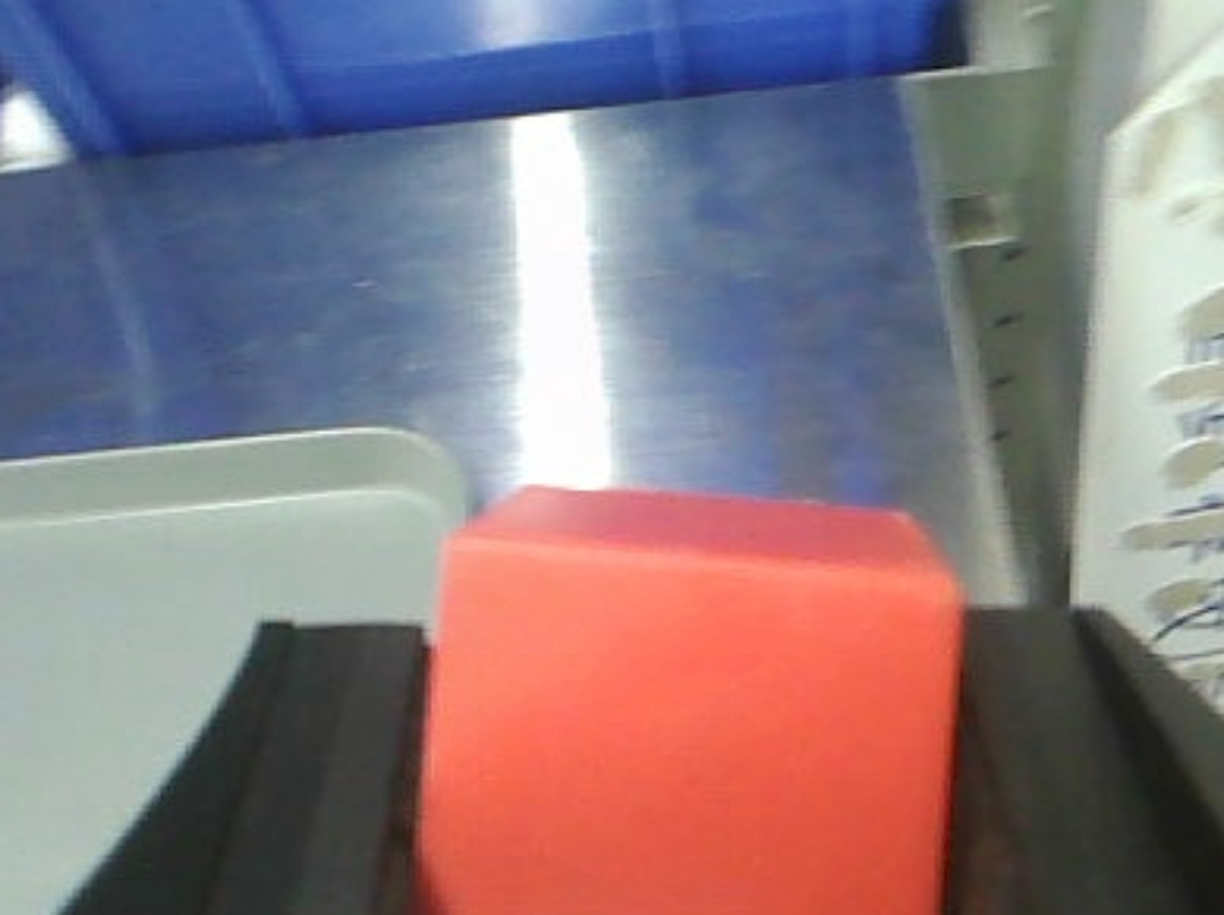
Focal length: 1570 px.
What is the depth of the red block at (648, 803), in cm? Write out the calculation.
True size ≈ 3.3 cm
Edge pixels: (419, 790), (947, 821)
Size in the image = √((947 − 419)² + (821 − 790)²) = 529 px
Distance = focal length × true size ÷ size in the image = 1570 × 3.3 ÷ 529 = 9.8 cm
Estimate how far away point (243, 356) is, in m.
0.465
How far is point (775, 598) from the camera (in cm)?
9.6
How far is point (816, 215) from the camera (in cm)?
48.3
